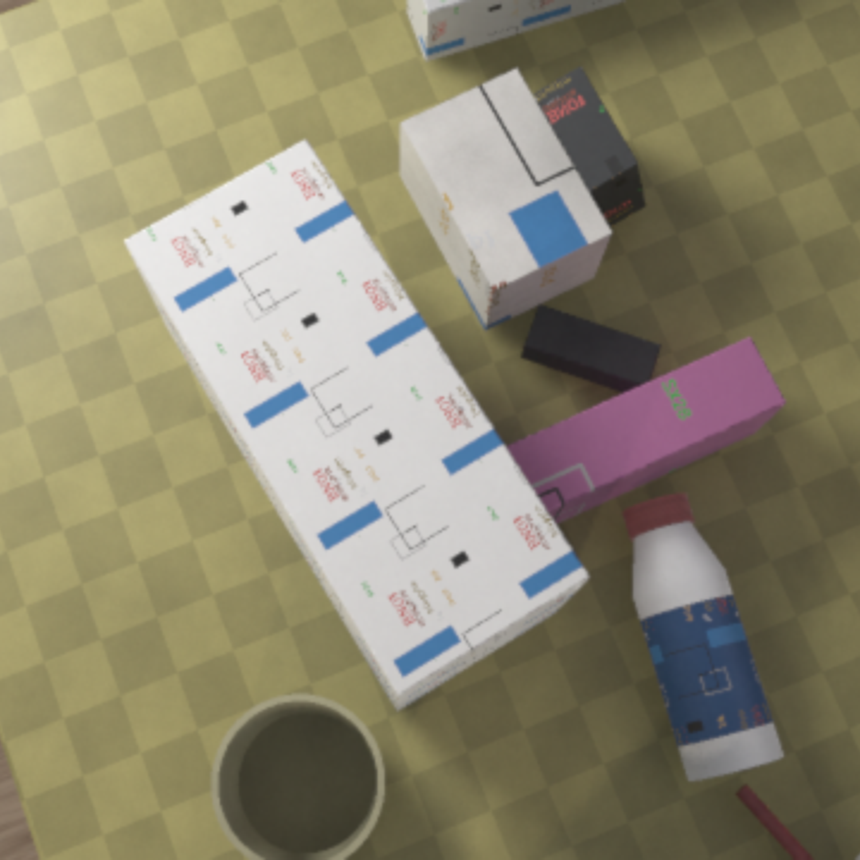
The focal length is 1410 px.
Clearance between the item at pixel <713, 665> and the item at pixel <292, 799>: 12.7 centimeters
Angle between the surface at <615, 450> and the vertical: 90 deg
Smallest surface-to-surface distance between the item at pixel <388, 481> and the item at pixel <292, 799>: 1.6 centimeters
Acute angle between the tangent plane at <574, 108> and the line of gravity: 75 deg
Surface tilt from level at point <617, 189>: 90 deg
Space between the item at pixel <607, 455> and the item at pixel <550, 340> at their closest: 0.4 centimeters
